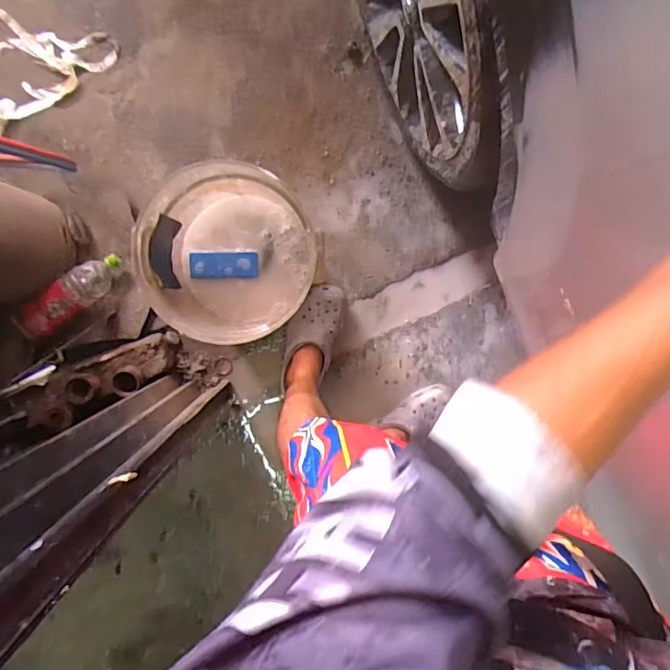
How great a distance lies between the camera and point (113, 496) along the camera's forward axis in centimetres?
53.0

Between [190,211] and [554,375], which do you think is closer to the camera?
[554,375]

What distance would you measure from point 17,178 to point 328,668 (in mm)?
1248

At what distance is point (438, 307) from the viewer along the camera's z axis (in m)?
1.21

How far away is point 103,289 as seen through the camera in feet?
3.73

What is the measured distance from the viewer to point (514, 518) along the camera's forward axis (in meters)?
0.25

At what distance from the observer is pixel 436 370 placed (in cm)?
122.5

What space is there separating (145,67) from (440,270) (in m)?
0.79

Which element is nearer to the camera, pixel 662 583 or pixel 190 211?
pixel 662 583

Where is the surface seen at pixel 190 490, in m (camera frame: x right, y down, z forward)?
(-0.352, 0.379, 1.245)

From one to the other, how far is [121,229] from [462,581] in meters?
1.12

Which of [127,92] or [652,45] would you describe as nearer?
[652,45]

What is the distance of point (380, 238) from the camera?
46.65 inches

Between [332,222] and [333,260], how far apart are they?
0.09 m

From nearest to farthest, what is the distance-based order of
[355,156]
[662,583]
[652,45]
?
[652,45], [662,583], [355,156]

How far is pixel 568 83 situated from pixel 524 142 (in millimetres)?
124

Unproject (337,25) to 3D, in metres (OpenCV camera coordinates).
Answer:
(0.005, -0.668, 1.104)

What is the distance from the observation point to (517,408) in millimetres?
265

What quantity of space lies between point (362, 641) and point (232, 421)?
1.06m

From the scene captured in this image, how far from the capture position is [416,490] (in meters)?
0.24

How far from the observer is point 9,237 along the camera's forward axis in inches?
37.35

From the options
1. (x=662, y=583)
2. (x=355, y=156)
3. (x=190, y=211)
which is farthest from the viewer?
(x=355, y=156)

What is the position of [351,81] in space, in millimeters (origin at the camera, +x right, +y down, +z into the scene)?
(36, -561, 1134)
